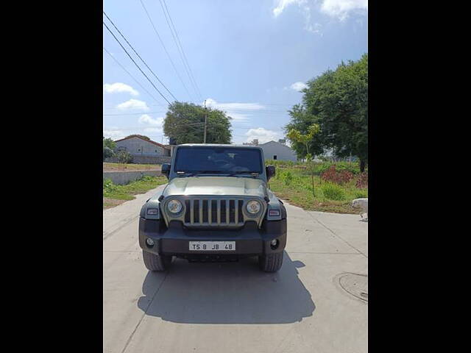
Q: Quick question, how long is the hood?
A: about 1.31m
Q: Does the suv at x=214, y=209 fit in 0.94m of space side to side?
A: nope
Q: Let me know the length of the front bumper.
A: about 1.75m
